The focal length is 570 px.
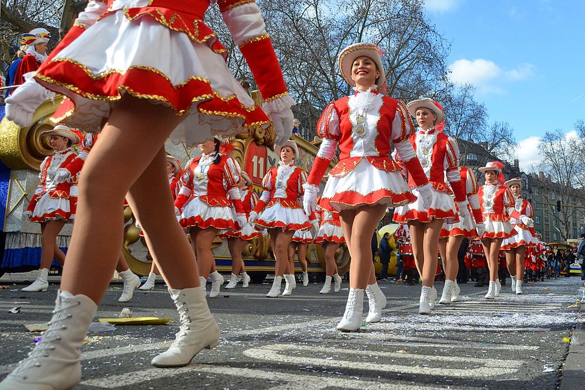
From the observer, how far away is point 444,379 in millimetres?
2459

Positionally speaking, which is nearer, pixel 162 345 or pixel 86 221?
pixel 86 221

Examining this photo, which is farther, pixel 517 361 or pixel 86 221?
pixel 517 361

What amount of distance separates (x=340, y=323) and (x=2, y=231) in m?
7.19

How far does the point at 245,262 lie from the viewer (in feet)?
45.2

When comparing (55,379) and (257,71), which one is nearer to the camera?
(55,379)

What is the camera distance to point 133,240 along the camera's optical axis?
425 inches

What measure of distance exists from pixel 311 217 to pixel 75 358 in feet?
22.2

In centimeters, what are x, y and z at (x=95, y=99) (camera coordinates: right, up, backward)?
(-71, 35, -207)

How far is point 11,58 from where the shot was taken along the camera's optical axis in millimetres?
20859

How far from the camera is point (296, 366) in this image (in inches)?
104

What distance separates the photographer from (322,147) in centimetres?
502

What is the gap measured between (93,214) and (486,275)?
1561 centimetres

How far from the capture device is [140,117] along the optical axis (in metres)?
2.10

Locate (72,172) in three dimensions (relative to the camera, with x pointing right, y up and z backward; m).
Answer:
(-3.07, 0.32, -8.00)

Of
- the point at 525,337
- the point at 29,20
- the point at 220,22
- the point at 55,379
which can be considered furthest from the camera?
the point at 220,22

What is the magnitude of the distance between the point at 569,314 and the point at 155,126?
18.3 feet

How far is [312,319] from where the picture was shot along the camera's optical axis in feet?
17.0

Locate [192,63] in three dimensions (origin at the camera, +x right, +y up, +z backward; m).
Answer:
(-0.39, 0.51, -2.21)

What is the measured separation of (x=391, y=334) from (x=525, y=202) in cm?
950

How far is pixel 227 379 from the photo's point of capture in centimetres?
230

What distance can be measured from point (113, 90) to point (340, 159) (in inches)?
125

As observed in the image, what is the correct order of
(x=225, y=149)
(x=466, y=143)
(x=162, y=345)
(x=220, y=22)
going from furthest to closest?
(x=466, y=143) → (x=220, y=22) → (x=225, y=149) → (x=162, y=345)
